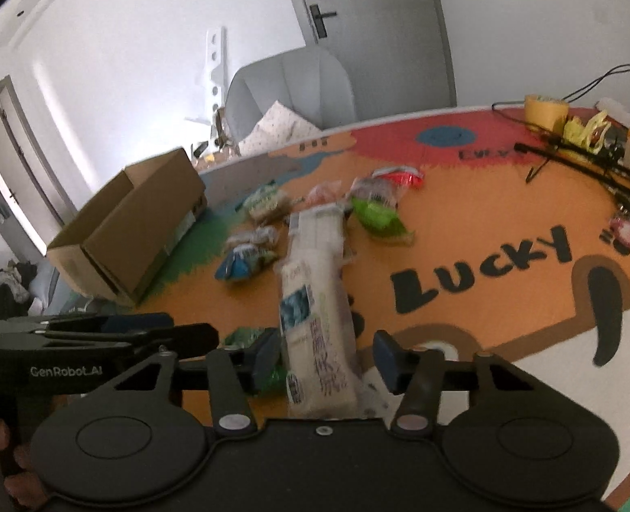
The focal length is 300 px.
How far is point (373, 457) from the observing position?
46 millimetres

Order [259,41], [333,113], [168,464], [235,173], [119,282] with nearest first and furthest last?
1. [168,464]
2. [119,282]
3. [235,173]
4. [333,113]
5. [259,41]

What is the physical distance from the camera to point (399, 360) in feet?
0.299

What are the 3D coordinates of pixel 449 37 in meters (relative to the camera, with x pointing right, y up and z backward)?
(0.799, 1.338, -1.351)

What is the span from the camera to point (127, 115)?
177.7cm

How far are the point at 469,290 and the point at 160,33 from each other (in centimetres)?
222.4

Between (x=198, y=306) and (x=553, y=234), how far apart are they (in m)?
0.338

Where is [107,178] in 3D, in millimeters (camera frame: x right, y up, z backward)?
(-1819, 688, -2146)

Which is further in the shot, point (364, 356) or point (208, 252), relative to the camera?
point (208, 252)

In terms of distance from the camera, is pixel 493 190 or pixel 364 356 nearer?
pixel 364 356

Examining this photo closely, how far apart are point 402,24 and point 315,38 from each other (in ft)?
1.768

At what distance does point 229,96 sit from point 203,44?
991 millimetres

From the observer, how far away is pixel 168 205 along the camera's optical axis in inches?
13.57

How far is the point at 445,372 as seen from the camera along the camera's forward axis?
7.8cm

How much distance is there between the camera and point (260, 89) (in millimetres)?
989

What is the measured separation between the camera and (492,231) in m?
0.235

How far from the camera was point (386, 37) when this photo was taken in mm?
1449

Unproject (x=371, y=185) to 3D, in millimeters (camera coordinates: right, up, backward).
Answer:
(56, 70, -295)

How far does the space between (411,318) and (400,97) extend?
191.7 cm

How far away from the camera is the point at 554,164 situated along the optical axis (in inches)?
11.01

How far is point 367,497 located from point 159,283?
0.343m

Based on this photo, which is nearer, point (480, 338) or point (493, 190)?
point (480, 338)

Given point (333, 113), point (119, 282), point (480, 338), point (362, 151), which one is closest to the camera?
point (480, 338)
